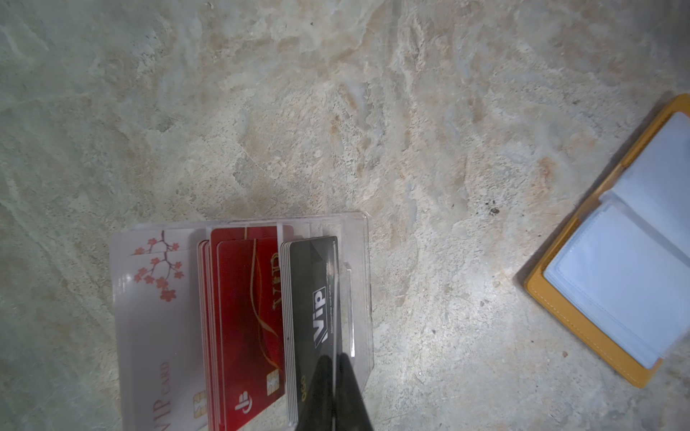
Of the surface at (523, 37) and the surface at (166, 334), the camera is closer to the surface at (166, 334).
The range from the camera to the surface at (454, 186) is 17.0cm.
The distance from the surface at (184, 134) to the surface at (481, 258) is 22.7cm.
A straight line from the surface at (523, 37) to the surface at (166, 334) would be 27.5cm long.
